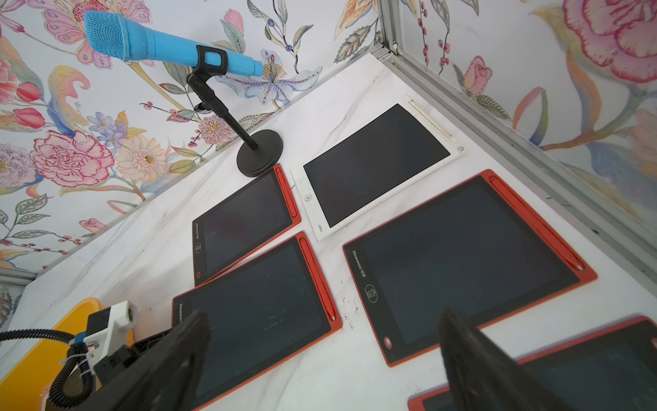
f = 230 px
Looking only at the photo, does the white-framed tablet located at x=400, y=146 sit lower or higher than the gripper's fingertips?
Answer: Higher
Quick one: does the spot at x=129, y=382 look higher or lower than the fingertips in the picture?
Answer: Lower
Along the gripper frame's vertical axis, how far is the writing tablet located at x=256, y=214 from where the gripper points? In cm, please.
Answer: Down by 13.3 cm
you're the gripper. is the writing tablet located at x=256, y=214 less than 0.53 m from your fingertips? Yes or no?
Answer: Yes
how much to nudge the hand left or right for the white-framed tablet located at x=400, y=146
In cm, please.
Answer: Right by 12.8 cm
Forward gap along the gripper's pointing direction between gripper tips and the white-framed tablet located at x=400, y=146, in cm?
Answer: 31.4 cm
